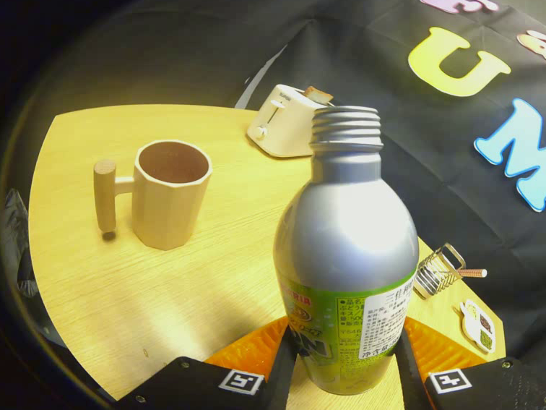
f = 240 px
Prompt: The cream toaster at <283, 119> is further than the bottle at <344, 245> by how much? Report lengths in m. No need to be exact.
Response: 0.42 m farther.

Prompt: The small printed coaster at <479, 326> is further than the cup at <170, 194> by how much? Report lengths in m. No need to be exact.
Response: 0.08 m farther.

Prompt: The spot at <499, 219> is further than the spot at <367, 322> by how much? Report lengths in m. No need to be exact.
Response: 0.37 m farther.

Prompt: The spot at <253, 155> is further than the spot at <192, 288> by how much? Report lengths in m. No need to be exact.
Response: 0.30 m farther.

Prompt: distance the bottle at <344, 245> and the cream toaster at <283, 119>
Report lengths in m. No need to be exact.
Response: Estimated: 0.48 m.

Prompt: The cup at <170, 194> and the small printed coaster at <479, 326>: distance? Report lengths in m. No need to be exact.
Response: I get 0.60 m.

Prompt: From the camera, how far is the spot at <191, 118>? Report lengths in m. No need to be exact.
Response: Close to 0.61 m.

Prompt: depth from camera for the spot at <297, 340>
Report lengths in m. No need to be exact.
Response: 0.10 m.

